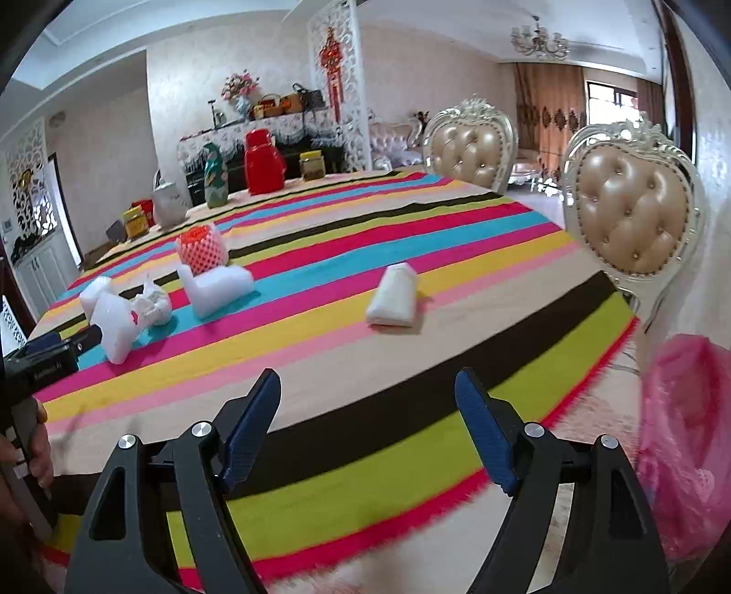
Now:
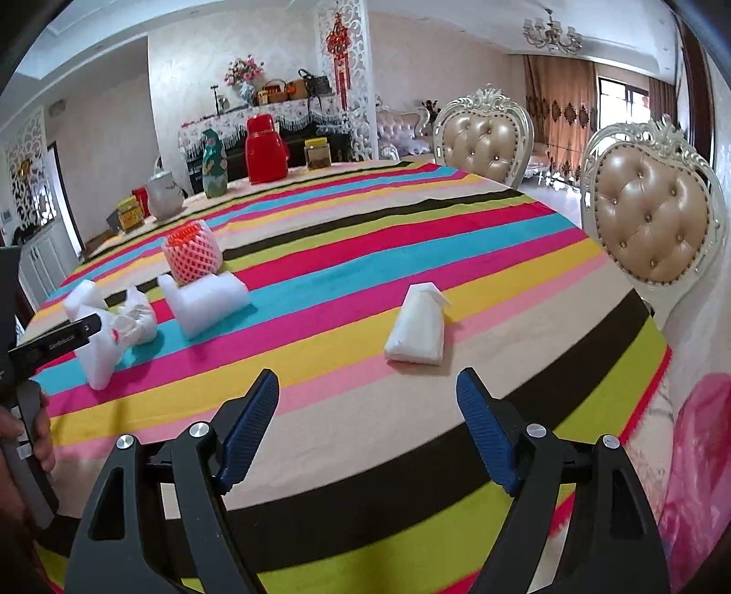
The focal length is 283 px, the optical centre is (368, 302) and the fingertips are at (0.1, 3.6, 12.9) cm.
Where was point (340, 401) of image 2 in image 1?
[327, 356]
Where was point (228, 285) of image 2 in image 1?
[236, 274]
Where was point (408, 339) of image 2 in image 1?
[383, 304]
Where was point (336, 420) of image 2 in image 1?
[323, 369]
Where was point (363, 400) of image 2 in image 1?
[347, 353]
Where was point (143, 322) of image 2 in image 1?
[160, 305]
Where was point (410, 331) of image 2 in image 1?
[386, 298]
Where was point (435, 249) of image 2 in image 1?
[416, 243]
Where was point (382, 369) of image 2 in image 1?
[363, 331]
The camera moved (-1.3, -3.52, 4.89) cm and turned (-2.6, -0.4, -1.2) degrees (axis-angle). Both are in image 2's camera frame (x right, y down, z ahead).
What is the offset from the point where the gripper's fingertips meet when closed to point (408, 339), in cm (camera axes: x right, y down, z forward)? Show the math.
In image 1: (383, 304)
Lens distortion: small
With the camera's turn undone = (383, 304) rotated by (2.6, 0.4, 1.2) degrees = (385, 291)
Disparity in y = 291 - 339 = -48 px
Pixels from centre = 291 - 302 = -11 px
Depth = (focal length · move down - pixels from centre · move ahead) / disparity = (283 · (-3.52) - (-11) · 4.89) / (-48) = (-996.16 - (-53.79)) / (-48) = -942.37 / (-48) = 19.6 cm
Right of the camera = (x - centre x) · depth / focal length = (408 - 368) · 19.6 / 283 = 2.8 cm
Down from the camera = (y - centre y) · depth / focal length = (339 - 302) · 19.6 / 283 = 2.6 cm
From the fingertips = (right, down, depth) - fingertips = (2.8, 2.6, 19.6) - (0.1, 3.6, 12.9) = (2.7, -1.0, 6.7) cm
Between the fingers? no
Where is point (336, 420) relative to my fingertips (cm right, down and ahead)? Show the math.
In image 1: (323, 369)
Lens distortion: too large to triangulate
Depth by eye ≈ 17.5 cm
Right of the camera ≈ -2.1 cm
Down from the camera ≈ 7.9 cm
From the fingertips = (right, down, depth) - fingertips = (-2.1, 7.9, 17.5) - (0.1, 3.6, 12.9) = (-2.2, 4.3, 4.6) cm
Between the fingers? no
